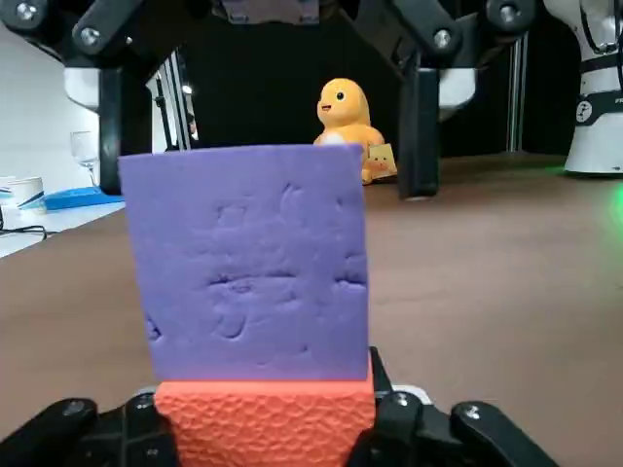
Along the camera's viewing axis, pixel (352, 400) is 0.10 meters out.
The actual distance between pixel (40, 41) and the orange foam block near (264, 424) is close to 0.14 meters.
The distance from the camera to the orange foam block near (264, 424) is 0.10 meters.
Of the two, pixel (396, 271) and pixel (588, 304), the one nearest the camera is pixel (588, 304).
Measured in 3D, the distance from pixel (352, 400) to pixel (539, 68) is 1.40 meters.
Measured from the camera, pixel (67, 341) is 0.26 meters away.
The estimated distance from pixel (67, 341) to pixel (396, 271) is 0.26 meters.
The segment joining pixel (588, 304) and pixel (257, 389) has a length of 0.25 meters.
